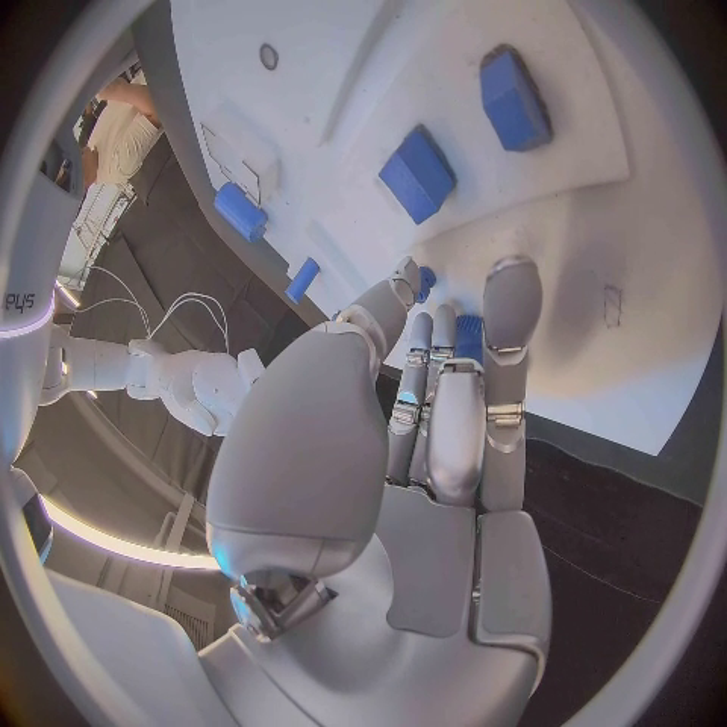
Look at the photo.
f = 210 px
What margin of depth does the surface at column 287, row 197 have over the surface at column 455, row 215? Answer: 7.8 centimetres.
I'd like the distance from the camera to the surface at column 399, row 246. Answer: 11.4 centimetres.
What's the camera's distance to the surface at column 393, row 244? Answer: 11.7 centimetres.
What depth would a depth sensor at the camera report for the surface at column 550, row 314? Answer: 7.5 centimetres.
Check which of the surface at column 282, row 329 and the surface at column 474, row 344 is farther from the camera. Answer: The surface at column 282, row 329.
